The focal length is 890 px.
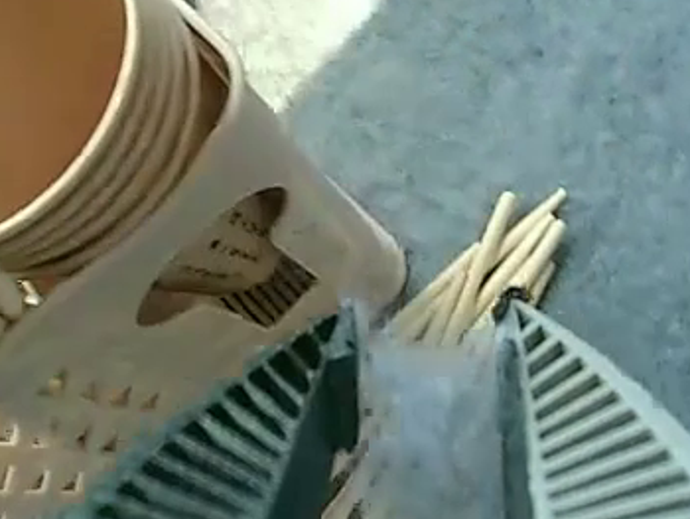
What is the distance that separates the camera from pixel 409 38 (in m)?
0.37

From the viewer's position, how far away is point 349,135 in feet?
1.19

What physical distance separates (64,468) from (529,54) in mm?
226

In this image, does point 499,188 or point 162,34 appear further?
point 499,188

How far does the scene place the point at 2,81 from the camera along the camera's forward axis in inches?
8.40

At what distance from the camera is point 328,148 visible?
14.37 inches

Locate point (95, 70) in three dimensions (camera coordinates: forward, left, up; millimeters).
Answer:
(221, 61, 47)

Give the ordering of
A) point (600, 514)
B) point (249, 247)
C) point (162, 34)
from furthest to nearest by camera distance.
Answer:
1. point (249, 247)
2. point (162, 34)
3. point (600, 514)

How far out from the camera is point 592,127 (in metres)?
0.33

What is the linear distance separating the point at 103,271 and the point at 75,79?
58mm

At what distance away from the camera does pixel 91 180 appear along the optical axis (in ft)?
0.56

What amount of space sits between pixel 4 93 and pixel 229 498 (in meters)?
0.15

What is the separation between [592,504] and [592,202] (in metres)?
0.25

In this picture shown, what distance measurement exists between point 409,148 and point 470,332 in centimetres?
8.1

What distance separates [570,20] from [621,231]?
92 millimetres

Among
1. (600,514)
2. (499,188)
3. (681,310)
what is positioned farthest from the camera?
(499,188)

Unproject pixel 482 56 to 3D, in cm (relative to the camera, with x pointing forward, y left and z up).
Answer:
(35.5, -5.6, 8.3)

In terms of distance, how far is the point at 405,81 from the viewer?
1.189 ft

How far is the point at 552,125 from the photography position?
336mm

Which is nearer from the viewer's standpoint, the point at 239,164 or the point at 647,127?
the point at 239,164

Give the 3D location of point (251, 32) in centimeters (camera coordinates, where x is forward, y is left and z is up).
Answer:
(39.5, 4.2, 10.1)

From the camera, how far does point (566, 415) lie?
0.10m

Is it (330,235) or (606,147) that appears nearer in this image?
(330,235)
